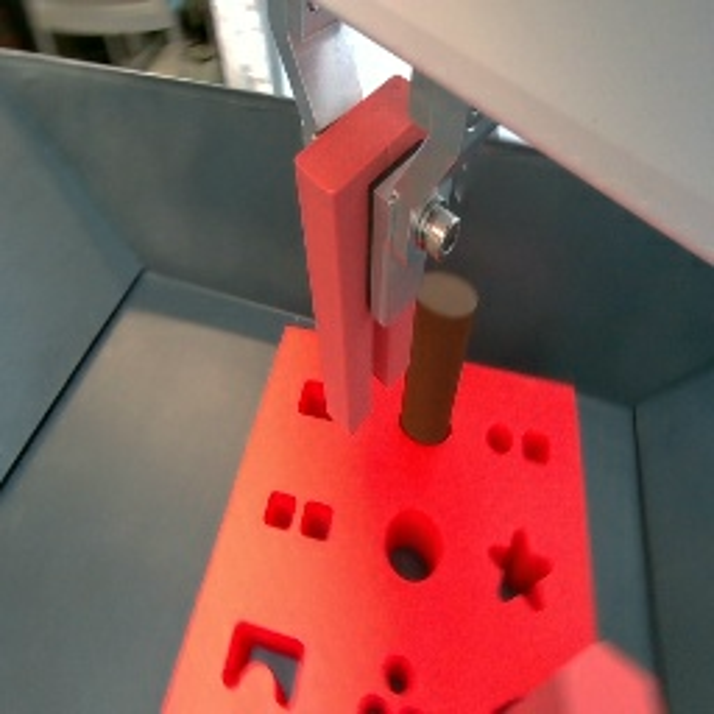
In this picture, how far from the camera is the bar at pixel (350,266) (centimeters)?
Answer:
13.1cm
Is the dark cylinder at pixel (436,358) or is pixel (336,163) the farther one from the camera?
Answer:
the dark cylinder at pixel (436,358)
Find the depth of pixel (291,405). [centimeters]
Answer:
32.4cm
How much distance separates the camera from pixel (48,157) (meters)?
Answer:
0.418m
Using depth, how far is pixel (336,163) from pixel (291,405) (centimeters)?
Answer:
22.1cm
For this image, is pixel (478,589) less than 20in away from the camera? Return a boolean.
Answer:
true
